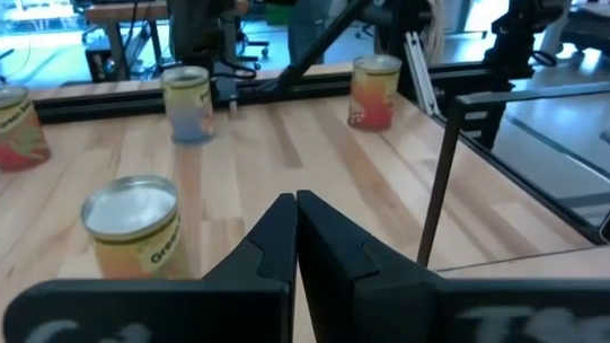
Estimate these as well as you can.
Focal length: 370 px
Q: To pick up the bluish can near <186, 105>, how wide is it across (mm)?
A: 64 millimeters
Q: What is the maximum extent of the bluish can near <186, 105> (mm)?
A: 106 millimeters
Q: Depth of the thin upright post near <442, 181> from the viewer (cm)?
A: 21.8 centimeters
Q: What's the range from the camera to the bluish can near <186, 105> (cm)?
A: 49.7 centimeters
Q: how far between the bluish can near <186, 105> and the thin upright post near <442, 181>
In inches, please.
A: 14.0 inches
